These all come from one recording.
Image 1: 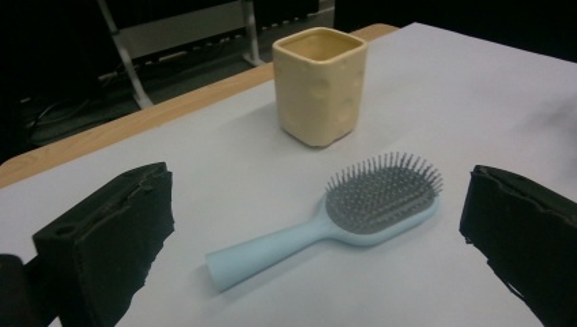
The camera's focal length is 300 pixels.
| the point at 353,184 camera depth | 27.4 centimetres |
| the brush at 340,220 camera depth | 25.5 centimetres |
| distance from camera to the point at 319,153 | 35.5 centimetres |
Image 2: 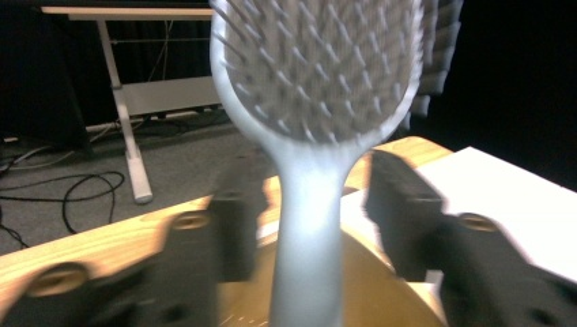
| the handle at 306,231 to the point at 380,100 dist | 4.6 centimetres |
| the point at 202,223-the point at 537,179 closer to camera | The point at 202,223 |
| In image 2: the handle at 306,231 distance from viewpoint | 8.8 centimetres |
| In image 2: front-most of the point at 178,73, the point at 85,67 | The point at 85,67 |
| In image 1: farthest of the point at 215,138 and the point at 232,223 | The point at 215,138 |
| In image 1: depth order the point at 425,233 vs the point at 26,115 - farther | The point at 26,115 |
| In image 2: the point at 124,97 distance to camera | 137.2 centimetres |
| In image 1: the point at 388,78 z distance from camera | 48.2 centimetres |
